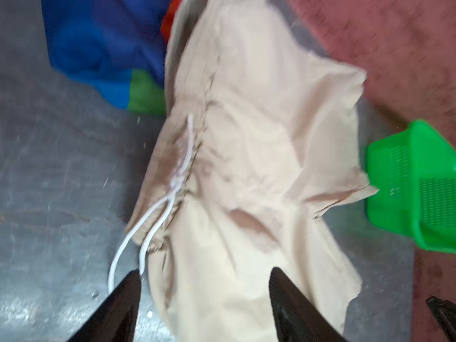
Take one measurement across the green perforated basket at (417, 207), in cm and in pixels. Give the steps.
Actual span ≈ 24.5 cm
Edges: (417, 120), (417, 244)
Span in pixels = 244 − 120 = 124 px
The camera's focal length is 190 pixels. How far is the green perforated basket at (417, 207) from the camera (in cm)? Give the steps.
Distance = focal length × actual span / span in pixels = 190 × 24.5 / 124 = 37.5 cm
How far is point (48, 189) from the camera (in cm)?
18.5
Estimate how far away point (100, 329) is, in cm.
6.1
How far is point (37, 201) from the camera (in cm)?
18.1
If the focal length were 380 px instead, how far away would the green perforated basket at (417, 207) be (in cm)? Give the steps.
Distance = focal length × actual span / span in pixels = 380 × 24.5 / 124 = 75.1 cm
